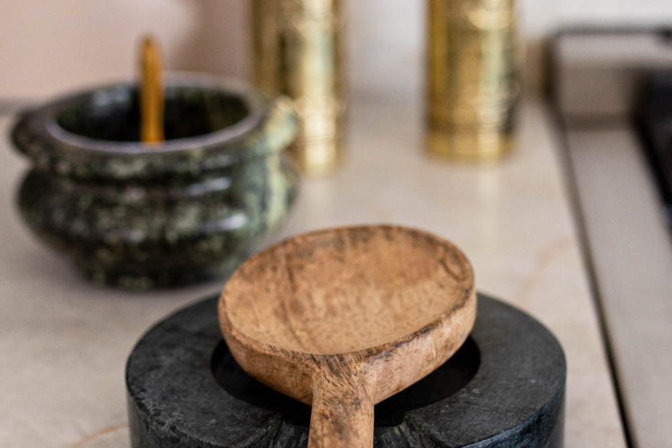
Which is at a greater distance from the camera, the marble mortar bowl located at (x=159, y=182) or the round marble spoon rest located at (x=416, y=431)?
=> marble mortar bowl
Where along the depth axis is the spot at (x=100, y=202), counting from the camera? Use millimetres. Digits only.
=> 676
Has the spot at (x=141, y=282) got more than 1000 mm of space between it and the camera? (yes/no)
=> No.
